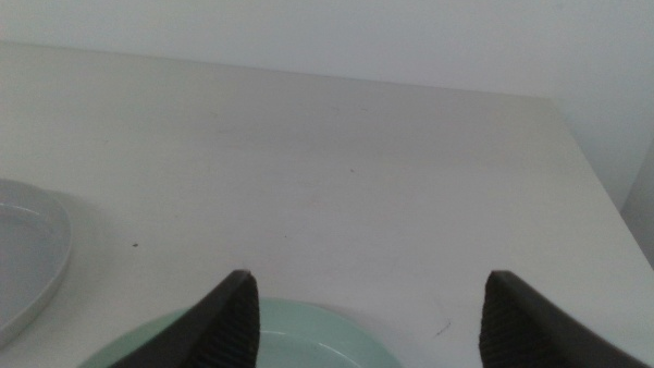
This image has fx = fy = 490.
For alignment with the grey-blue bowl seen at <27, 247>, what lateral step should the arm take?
left: 8.8 in

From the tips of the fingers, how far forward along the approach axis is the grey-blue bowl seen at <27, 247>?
7.6 in

